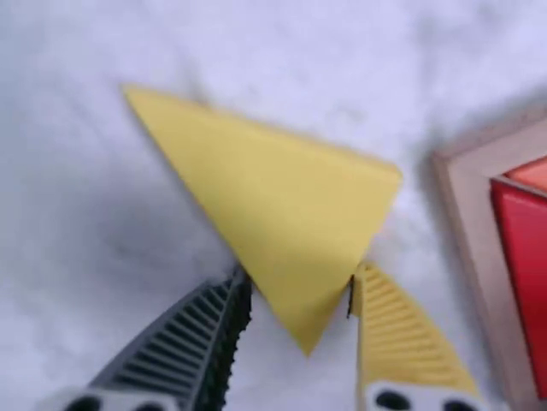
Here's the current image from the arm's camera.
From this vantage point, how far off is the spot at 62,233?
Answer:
about 12.9 centimeters
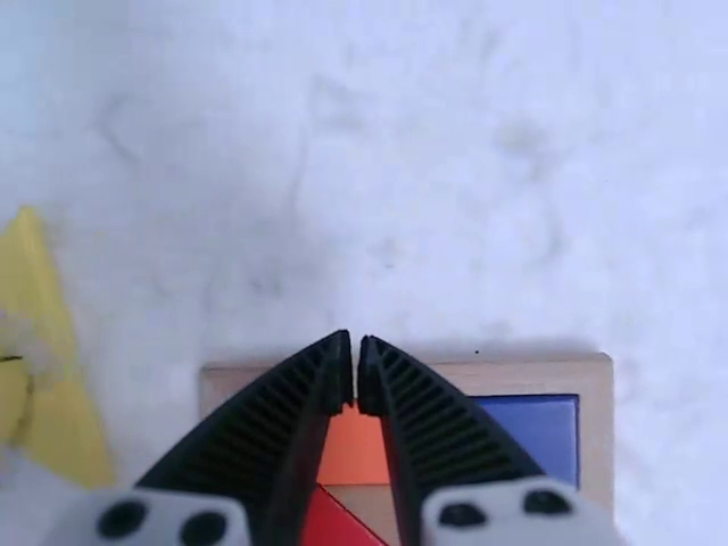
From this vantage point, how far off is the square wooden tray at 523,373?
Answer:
about 14.5 centimeters
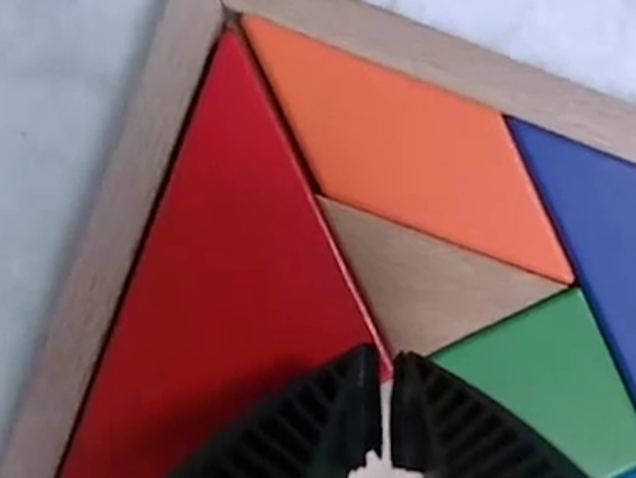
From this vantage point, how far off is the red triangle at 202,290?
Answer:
about 13.6 centimeters
